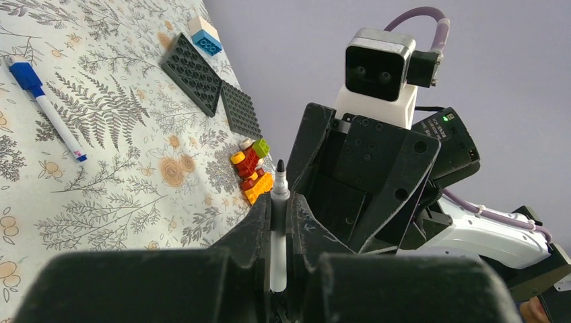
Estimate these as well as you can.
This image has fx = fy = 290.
To shift a digital zoom from framing the toy bricks seen at (x=253, y=169) to framing the blue-capped pen seen at (x=50, y=111), which horizontal direction must the view pan in the image, right or left?
Left
Starting a slow upward pan at the bottom of the picture, which would a viewer see before the other: the blue-capped pen seen at (x=50, y=111) or the toy bricks seen at (x=253, y=169)?
The toy bricks
In a depth map where nearer surfaces are rendered brighter, which of the blue-capped pen seen at (x=50, y=111) or the toy bricks seen at (x=253, y=169) would appear brighter?
The blue-capped pen
From this camera angle, which side of the toy bricks seen at (x=253, y=169) should you search to find the blue-capped pen seen at (x=50, y=111): left or right?
Left
If the photo were flipped horizontally, which side would the floral cloth seen at (x=101, y=188) be on, left or right?
Right
After spinning the image half a turn, is the floral cloth seen at (x=101, y=188) on the left-hand side?
No
